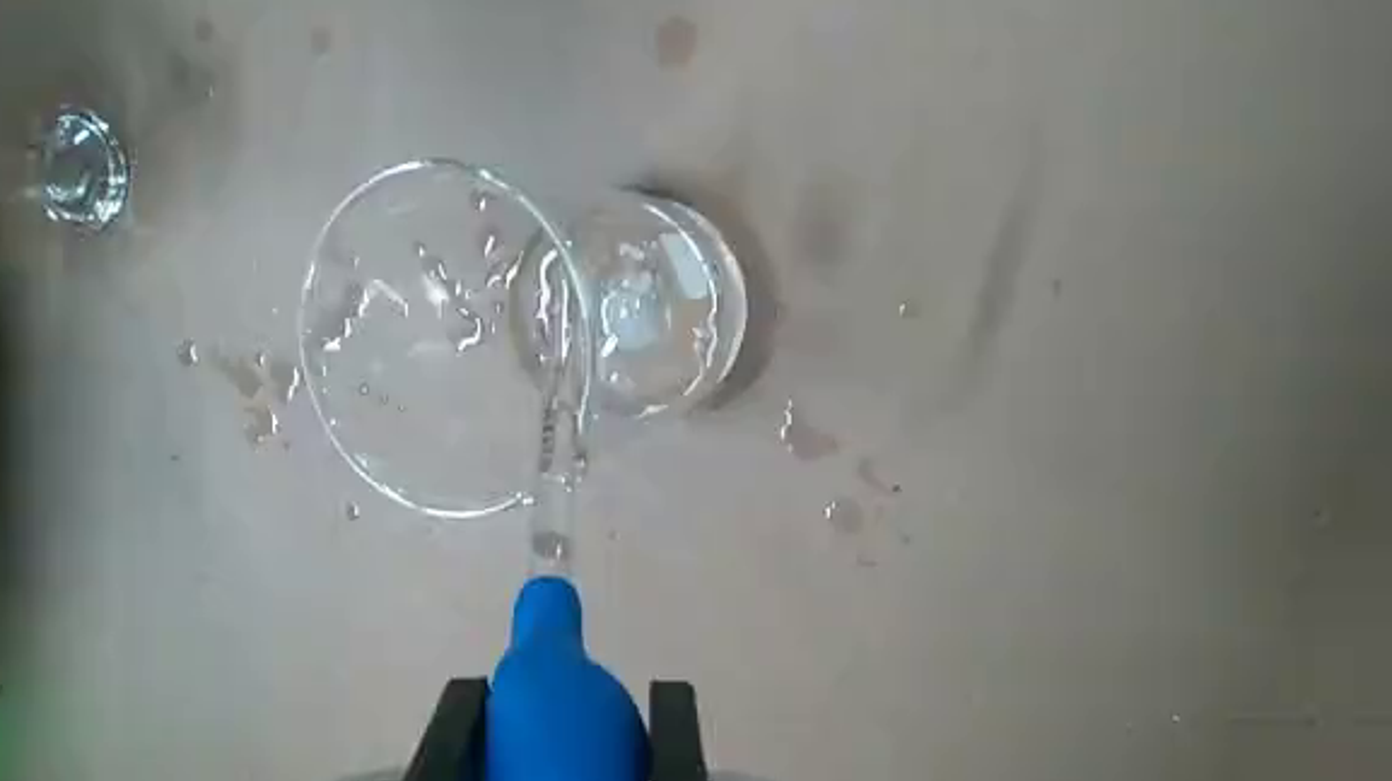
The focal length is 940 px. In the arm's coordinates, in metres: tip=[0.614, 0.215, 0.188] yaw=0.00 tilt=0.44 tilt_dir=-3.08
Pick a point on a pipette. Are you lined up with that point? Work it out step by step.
Pipette: pixel (563, 748)
Where the gripper would land: (831, 485)
Error right in the image ≈ 0.010 m, after correcting for the viewing angle (in raw pixels, the point is left of the landing spot)
Error up in the image ≈ 0.008 m, after correcting for the viewing angle (in raw pixels, the point is below the landing spot)
Image right, in the arm's axes = (cos(yaw), sin(yaw)) = (cos(0.00), sin(0.00)) = (1.000, 0.000)
Image up, in the arm's axes = (-sin(yaw), cos(yaw)) = (0.000, 1.000)
Move = error right × image right + error up × image up = 0.010 × (1.000, 0.000) + 0.008 × (0.000, 1.000) = (0.010, 0.008) m
New position = tip + move = (0.614, 0.215) + (0.010, 0.008) = (0.624, 0.223) m
Distance to move = √(0.010² + 0.008²) = 0.013 m
Lined up (within 0.02 m)? 0.013 < 0.02, so yes
